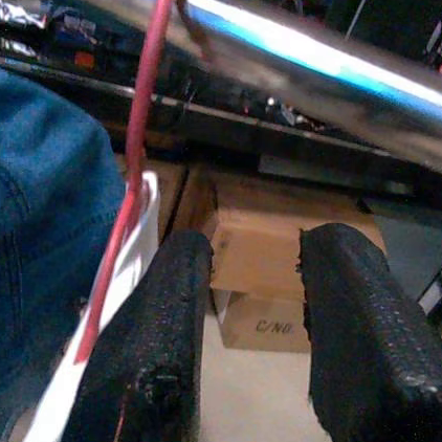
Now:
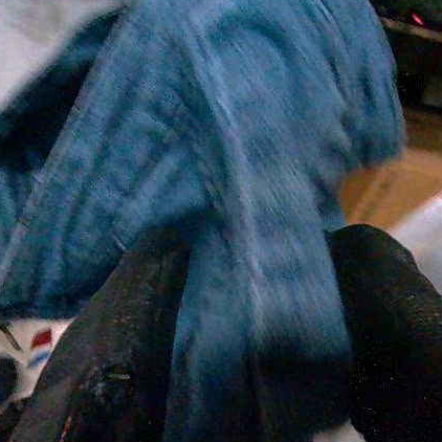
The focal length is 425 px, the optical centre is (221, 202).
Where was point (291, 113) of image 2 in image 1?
out of view
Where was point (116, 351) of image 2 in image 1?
on the gripper
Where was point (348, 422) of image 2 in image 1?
on the gripper
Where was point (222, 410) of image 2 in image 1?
out of view
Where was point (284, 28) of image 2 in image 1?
out of view
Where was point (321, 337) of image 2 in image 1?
out of view
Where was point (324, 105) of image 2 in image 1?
out of view
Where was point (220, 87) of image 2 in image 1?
out of view
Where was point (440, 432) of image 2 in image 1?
on the gripper
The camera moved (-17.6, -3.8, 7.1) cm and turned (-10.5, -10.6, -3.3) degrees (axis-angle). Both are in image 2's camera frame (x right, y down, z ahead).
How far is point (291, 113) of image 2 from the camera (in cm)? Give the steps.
Same point in image 1: out of view, so can't triangulate
Depth by eye ≈ 8.4 cm
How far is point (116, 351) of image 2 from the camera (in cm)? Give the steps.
Same point in image 1: it moves with the camera, so can't triangulate
Depth by eye ≈ 6.0 cm
